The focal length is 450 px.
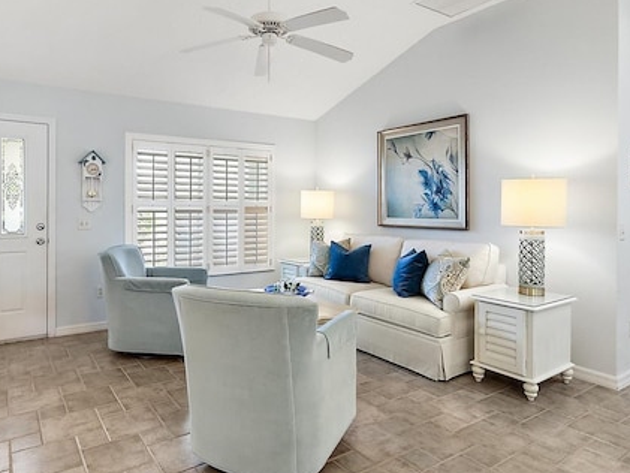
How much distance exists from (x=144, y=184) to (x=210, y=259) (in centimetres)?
118

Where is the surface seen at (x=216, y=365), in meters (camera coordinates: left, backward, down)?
(0.46, -2.07, 0.59)

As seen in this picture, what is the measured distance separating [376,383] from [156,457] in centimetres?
170

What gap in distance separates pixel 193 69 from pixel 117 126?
3.33 ft

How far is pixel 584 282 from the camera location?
3.72 meters

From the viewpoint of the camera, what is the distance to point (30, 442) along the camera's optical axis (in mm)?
2406

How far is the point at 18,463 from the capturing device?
221 centimetres

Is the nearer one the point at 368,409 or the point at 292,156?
the point at 368,409

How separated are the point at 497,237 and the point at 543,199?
34.8 inches

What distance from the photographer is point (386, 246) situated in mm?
4744

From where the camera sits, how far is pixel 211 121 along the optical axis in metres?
5.17

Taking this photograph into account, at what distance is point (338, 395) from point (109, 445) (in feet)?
4.22

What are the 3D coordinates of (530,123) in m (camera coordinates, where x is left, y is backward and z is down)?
(-1.77, -3.95, -0.95)

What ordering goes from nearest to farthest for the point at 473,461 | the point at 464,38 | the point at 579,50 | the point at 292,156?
the point at 473,461, the point at 579,50, the point at 464,38, the point at 292,156

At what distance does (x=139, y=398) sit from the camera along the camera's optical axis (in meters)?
3.02

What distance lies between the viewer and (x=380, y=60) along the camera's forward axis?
4.97m

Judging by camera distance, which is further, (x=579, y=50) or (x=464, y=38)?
(x=464, y=38)

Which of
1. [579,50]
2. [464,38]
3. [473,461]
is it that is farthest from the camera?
[464,38]

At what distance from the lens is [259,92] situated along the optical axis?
5056mm

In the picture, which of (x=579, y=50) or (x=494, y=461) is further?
(x=579, y=50)

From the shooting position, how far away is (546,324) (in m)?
3.40

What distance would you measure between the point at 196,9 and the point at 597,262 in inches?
143

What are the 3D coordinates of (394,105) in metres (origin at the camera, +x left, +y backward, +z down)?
(-0.85, -5.06, -1.46)
